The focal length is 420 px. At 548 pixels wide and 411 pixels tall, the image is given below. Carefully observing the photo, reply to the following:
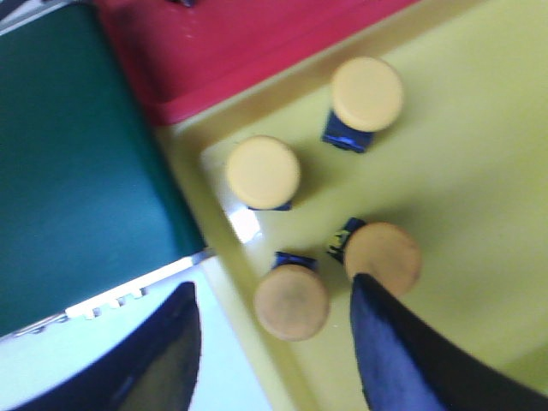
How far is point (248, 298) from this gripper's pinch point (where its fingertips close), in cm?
15.9

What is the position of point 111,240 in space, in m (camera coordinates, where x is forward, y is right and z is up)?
(0.225, -0.085, -0.024)

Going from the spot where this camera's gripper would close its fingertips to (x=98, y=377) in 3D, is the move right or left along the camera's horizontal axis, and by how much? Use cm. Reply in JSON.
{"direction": "left", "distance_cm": 3.2}

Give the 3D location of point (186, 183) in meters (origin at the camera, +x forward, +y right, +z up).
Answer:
(0.266, -0.054, 0.008)

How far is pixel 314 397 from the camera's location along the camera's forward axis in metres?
0.284

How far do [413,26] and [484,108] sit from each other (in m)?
0.074

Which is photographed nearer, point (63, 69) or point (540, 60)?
point (63, 69)

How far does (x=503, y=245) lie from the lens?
0.936 ft

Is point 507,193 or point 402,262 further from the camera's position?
point 507,193

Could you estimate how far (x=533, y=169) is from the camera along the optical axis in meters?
0.287

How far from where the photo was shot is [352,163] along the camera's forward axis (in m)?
0.293

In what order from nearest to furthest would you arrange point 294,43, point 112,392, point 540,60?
point 112,392 → point 294,43 → point 540,60

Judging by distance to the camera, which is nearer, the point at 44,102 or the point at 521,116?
the point at 44,102

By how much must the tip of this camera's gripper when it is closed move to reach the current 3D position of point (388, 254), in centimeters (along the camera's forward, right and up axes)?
(9.6, 5.6, 0.2)

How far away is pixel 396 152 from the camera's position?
29.2 cm

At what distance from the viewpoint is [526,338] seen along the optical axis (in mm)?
282

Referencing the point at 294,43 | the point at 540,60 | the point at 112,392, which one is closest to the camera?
the point at 112,392

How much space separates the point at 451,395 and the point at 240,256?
0.231 m

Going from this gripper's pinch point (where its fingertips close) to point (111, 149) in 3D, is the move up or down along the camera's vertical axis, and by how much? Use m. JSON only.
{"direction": "up", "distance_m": 0.057}

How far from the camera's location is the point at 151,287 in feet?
0.971

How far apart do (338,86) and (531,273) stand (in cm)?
18.7

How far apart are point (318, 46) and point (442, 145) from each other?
0.108 metres

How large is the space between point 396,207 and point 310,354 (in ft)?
0.378

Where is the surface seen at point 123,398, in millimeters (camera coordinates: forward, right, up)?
(64, -22, -31)

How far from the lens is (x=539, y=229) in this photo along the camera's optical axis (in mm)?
285

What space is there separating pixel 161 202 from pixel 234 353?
0.419 feet

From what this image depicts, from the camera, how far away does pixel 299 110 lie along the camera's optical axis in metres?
0.297
